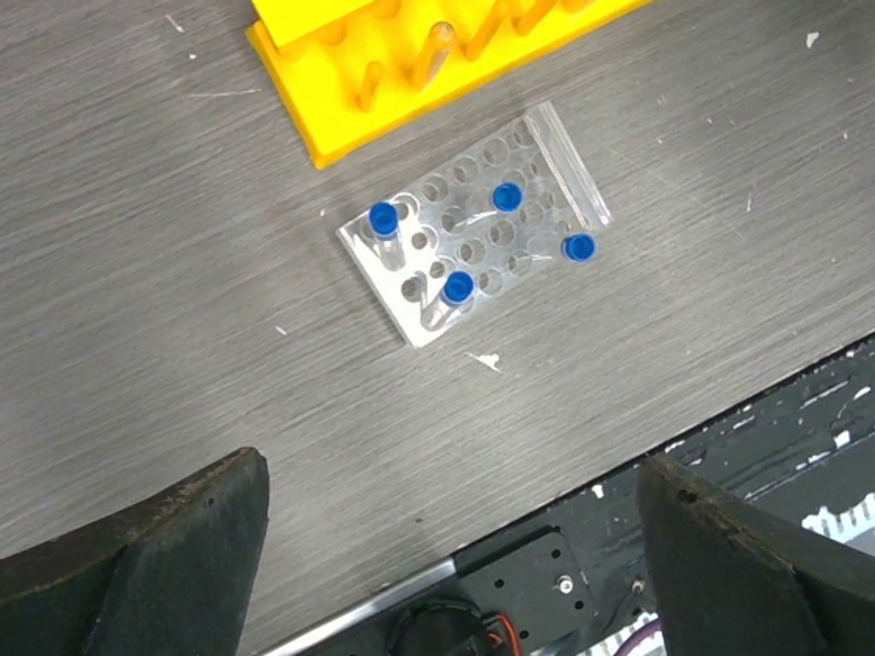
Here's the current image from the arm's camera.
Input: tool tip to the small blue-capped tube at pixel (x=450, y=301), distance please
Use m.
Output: 0.178m.
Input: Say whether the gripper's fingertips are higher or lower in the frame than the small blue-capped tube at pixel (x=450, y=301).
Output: Lower.
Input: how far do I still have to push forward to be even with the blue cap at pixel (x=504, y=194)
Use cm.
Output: 18.6cm.
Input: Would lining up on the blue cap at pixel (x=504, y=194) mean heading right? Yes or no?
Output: Yes.
